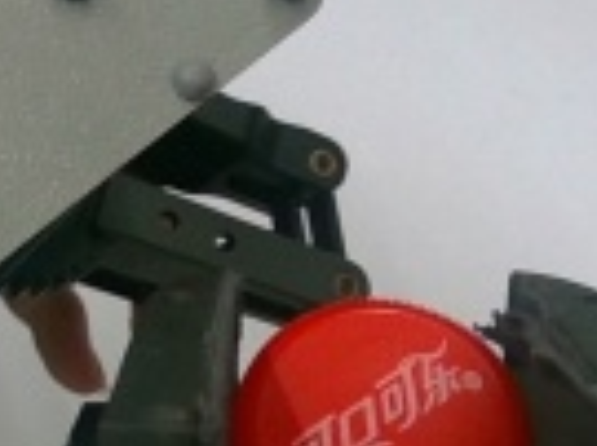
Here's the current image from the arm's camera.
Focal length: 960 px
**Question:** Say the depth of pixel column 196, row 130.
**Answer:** Estimated at 16.1 centimeters.

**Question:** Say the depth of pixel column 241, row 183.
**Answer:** Estimated at 17.1 centimeters.

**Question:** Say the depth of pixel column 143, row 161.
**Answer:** Estimated at 16.9 centimeters.

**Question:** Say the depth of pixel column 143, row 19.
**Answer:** Estimated at 9.6 centimeters.

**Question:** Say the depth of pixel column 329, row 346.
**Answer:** Estimated at 10.8 centimeters.

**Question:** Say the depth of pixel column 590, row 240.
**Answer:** Estimated at 33.4 centimeters.

